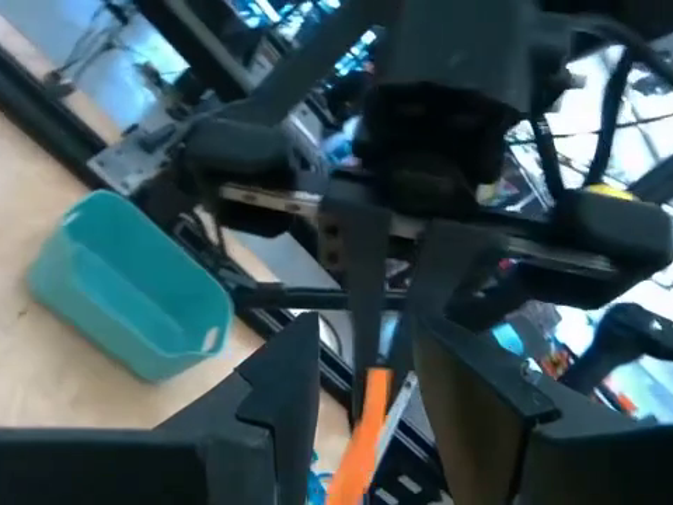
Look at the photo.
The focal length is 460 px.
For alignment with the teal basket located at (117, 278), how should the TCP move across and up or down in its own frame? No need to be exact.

left: 0.19 m; down: 0.10 m

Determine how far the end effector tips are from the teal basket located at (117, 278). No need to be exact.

0.35 m

